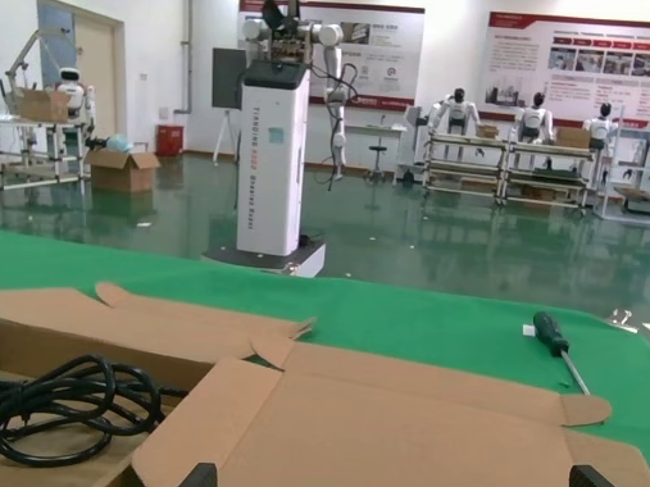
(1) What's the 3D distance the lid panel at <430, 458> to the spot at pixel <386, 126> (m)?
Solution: ~6.7 m
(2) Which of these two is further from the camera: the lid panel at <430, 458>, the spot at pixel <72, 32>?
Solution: The spot at pixel <72, 32>
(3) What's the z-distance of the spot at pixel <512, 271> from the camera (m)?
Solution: ~3.7 m
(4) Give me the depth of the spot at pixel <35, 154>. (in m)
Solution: ~5.1 m
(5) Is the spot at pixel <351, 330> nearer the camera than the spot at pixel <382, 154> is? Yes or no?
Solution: Yes
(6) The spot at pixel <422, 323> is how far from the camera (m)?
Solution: ~0.7 m
